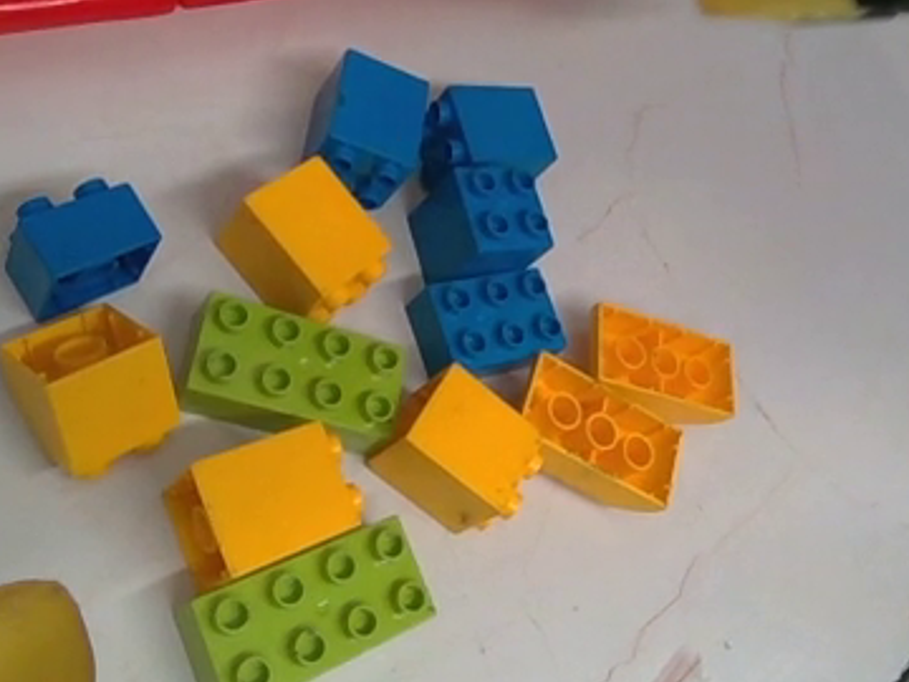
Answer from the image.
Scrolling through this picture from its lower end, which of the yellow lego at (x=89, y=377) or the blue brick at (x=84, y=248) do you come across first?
the yellow lego
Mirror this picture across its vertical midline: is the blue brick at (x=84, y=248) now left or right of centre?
right
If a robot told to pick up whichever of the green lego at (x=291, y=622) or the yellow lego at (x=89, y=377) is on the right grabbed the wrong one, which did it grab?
the yellow lego
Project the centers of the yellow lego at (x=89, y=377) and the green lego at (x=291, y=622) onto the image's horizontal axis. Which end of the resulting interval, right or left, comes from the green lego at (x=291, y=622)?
right
